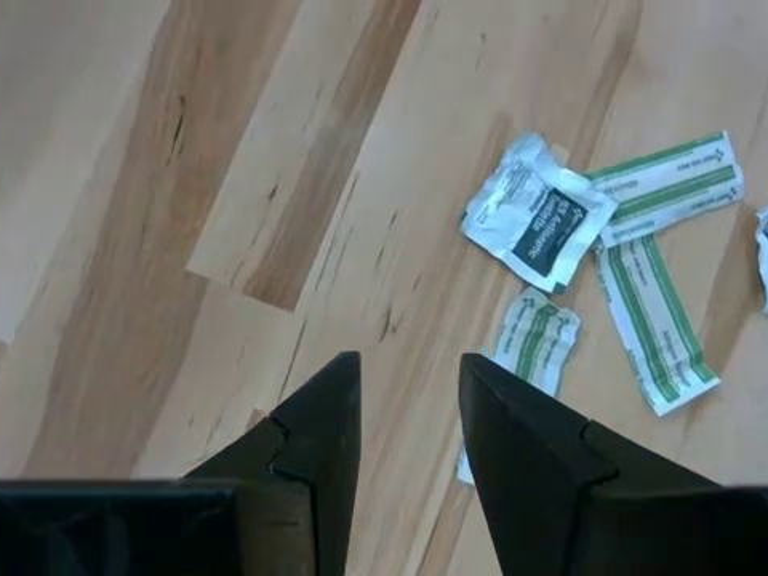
Operator: If I put my fingers on the right side of the white printed packet @ (x=540, y=213), from the camera's view, are they between the white printed packet @ (x=540, y=213) and the pale green-and-white strip packet @ (x=674, y=375)? Format: JSON
Robot: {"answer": "yes"}
Operator: In a left-right flipped copy of this picture, which side would the white printed packet @ (x=540, y=213) be on relative to the pale green-and-white strip packet @ (x=674, y=375), right or left? Format: JSON
Robot: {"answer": "right"}
Operator: Nudging the green strip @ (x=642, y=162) sideways with fingers on its left side in the camera's view: toward the gripper or away from the gripper? Format: JSON
Robot: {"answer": "away from the gripper"}
Operator: Once the picture is rotated 180 degrees, which would have the larger top-origin y pixel value, the green strip or the pale green-and-white strip packet @ (x=674, y=375)? Format: JSON
Robot: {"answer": "the green strip"}
